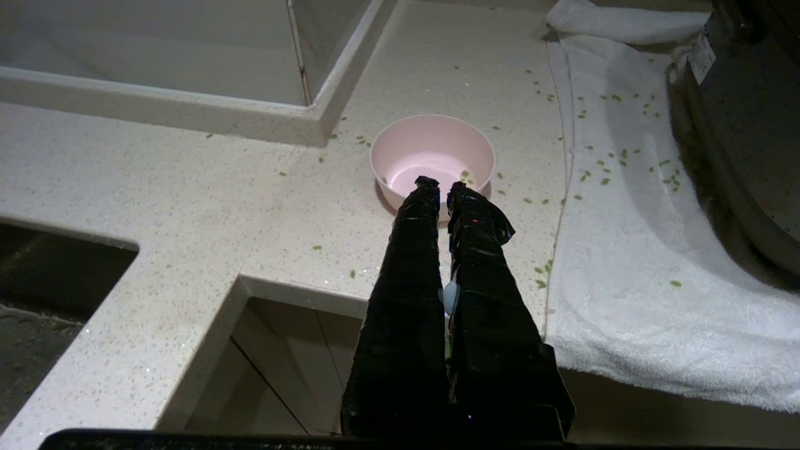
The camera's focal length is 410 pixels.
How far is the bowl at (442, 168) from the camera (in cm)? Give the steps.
Real size ≈ 12.5 cm
Edges: (371, 150), (489, 180)
Apparent size = √((489 − 371)² + (180 − 150)²) = 122 px
Distance = focal length × real size / apparent size = 410 × 12.5 / 122 = 42.0 cm
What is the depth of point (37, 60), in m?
0.474
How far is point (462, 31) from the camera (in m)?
0.645
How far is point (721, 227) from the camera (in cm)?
39.5
